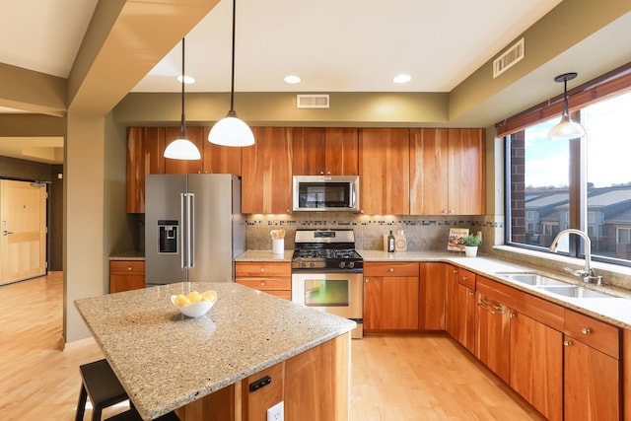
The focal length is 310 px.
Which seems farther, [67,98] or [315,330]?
[67,98]

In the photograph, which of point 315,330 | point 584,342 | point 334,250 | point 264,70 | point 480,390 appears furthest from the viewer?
point 334,250

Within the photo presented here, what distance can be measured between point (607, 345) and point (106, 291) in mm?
4058

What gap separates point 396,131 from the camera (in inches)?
142

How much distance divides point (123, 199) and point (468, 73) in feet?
12.7

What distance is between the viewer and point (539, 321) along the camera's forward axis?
1.98 m

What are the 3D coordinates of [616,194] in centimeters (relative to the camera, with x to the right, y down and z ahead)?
(224, -12, 230)

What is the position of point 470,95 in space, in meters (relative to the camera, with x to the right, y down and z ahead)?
(1.45, -1.08, 2.89)

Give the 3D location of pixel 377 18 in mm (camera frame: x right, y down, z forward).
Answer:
(405, -1264, 2031)

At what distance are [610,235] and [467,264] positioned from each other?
104 centimetres

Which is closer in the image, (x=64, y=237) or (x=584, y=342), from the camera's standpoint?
(x=584, y=342)

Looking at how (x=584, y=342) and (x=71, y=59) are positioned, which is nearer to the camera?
(x=584, y=342)

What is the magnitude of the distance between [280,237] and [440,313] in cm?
195

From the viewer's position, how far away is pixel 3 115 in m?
3.72

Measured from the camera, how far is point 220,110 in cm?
332

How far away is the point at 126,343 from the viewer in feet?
4.11

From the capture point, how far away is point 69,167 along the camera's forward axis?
308 centimetres

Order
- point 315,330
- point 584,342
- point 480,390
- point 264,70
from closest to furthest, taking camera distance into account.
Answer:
point 315,330 → point 584,342 → point 480,390 → point 264,70

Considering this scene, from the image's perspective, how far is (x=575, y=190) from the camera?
2.58 metres

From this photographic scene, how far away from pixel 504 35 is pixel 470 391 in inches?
105

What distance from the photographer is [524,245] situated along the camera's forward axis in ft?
10.6

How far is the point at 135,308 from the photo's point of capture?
1705 millimetres

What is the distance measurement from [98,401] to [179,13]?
184 cm
